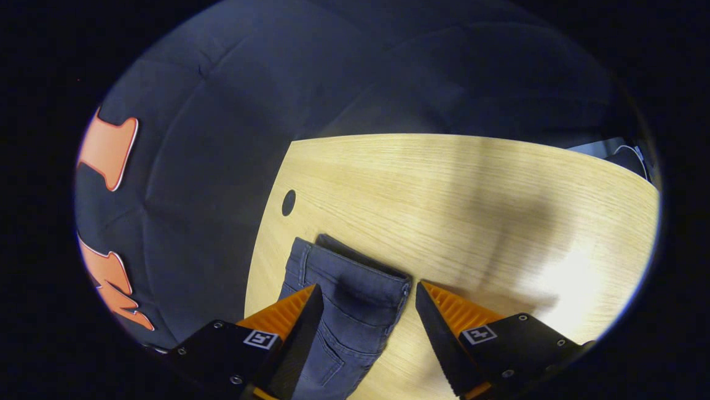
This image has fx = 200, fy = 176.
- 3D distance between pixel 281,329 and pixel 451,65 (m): 0.570
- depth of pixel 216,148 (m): 0.331
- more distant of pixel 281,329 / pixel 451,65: pixel 451,65
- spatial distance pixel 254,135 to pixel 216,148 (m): 0.100
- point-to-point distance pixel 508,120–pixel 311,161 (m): 0.532
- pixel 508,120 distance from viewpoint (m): 0.376
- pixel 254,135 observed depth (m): 0.392
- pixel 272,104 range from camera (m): 0.391
